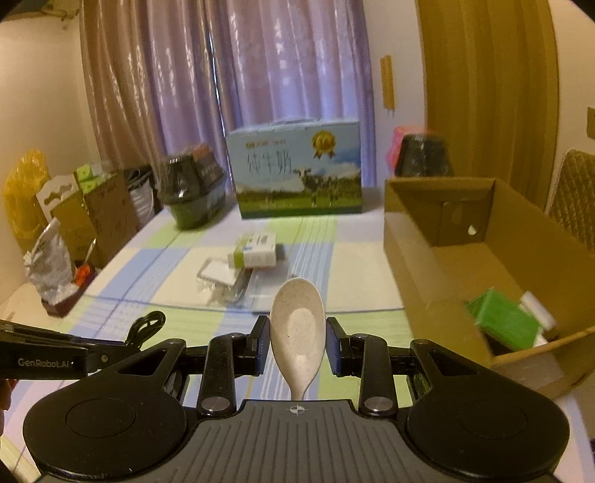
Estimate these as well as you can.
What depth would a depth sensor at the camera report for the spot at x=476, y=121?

0.570 meters

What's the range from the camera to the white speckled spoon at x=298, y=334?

0.138 meters

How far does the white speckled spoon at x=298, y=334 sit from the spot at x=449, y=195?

0.384 meters

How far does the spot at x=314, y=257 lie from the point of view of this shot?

0.479 meters

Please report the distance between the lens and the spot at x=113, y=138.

1.474 meters

